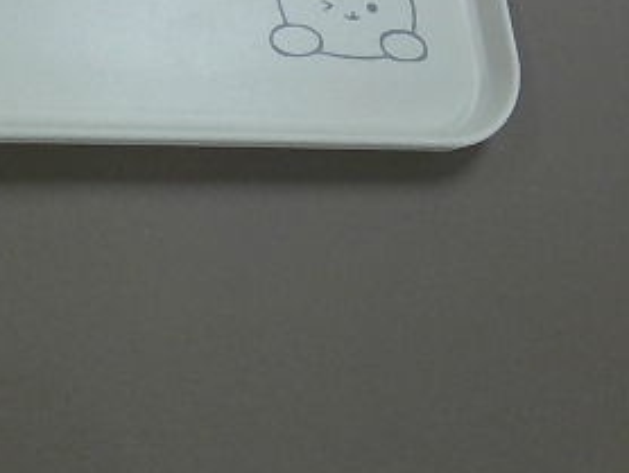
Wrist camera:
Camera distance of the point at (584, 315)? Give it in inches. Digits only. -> 14.5
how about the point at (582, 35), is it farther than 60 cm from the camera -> No
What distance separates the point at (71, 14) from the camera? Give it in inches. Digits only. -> 12.6
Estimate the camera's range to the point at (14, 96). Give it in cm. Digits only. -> 30.4
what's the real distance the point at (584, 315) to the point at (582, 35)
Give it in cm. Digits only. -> 11.1
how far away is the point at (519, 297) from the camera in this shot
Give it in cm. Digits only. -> 35.9
